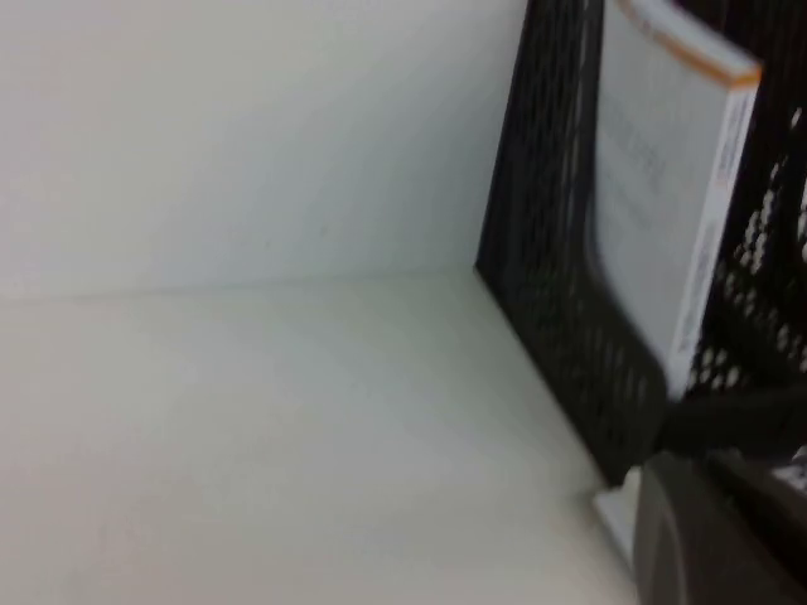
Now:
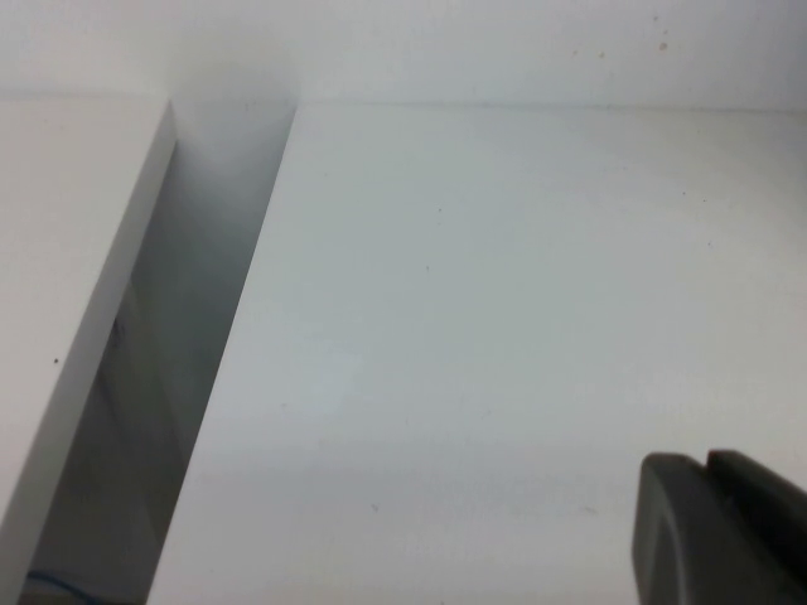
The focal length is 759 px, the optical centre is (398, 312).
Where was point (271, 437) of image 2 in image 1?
out of view
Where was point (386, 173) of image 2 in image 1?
[51, 411]
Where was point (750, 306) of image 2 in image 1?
[400, 523]
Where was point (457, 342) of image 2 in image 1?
out of view
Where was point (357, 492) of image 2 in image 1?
out of view
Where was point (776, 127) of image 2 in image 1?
[426, 300]
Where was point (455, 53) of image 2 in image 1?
[118, 265]
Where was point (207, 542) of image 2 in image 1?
out of view
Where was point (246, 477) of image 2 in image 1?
out of view
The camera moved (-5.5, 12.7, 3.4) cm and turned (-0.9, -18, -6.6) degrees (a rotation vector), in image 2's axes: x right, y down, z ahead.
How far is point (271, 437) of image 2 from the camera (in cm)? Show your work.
Same point in image 1: out of view, so can't triangulate
Estimated depth ≈ 31.9 cm
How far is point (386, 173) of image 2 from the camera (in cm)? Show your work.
Same point in image 1: (51, 411)
Lens distortion: small
Corrected for the turn = (51, 411) rotated by (0.9, 18, 6.6) degrees = (303, 367)
Shift in y = 367 - 173 = 194 px
Pixels from centre = 367 - 312 = 55 px
Depth = (focal length × move down - pixels from centre × move ahead) / shift = (759 × 12.7 - 55 × 3.4) / 194 = (9639.3 - 187) / 194 = 9452.3 / 194 = 48.7 cm
